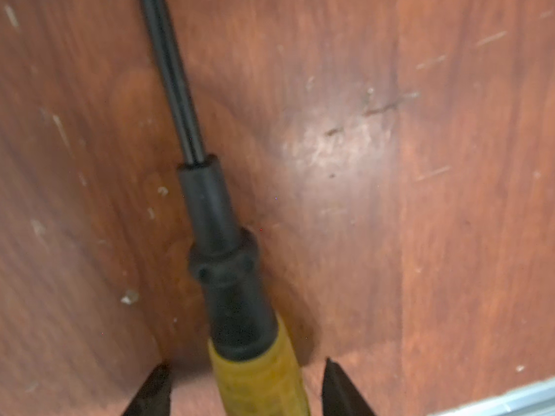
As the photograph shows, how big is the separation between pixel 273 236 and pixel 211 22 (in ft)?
0.154

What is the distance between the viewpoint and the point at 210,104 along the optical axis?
0.065 meters

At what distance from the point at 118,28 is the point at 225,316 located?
0.192ft

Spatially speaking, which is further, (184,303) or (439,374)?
(439,374)

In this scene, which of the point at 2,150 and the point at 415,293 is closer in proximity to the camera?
the point at 2,150

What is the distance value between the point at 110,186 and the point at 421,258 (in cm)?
8.3

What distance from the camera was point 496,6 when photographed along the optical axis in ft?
0.227

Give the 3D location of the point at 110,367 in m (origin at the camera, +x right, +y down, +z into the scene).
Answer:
(-0.047, 0.041, 0.092)

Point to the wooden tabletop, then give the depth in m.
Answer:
[499, 139], 0.085 m

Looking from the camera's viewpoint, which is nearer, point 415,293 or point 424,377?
point 415,293

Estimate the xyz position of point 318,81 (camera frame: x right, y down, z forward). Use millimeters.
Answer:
(8, -25, 68)

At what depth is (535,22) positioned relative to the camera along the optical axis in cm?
7.3

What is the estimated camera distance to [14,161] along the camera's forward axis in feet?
0.203

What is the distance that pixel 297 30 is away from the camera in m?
0.063

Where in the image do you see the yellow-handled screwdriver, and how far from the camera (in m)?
(223, 292), 0.072 m

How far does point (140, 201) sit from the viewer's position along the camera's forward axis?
0.235ft

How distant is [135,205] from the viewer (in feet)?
0.235

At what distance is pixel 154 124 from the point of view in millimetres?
65
